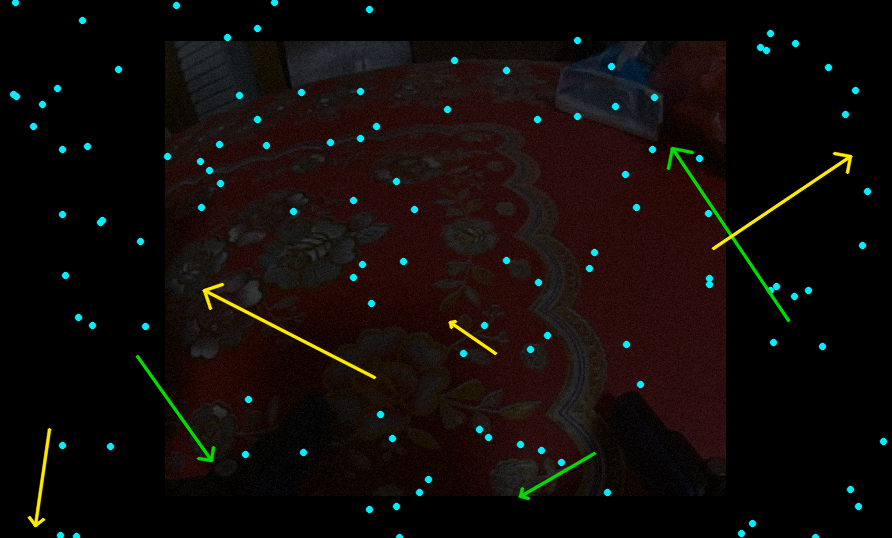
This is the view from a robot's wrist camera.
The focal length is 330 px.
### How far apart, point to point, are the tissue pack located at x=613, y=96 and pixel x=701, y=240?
Roughly 15.9cm.

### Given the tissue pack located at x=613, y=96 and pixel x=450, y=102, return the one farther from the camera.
Pixel x=450, y=102.

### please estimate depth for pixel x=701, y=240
Roughly 15.9cm.

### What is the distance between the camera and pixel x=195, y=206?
Roughly 22.5cm.

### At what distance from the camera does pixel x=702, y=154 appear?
Roughly 22.8cm.

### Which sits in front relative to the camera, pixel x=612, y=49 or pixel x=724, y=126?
Pixel x=724, y=126.

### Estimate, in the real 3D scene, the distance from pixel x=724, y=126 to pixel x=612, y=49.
Roughly 13.2cm.

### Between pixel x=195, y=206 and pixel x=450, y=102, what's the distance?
Roughly 25.4cm.

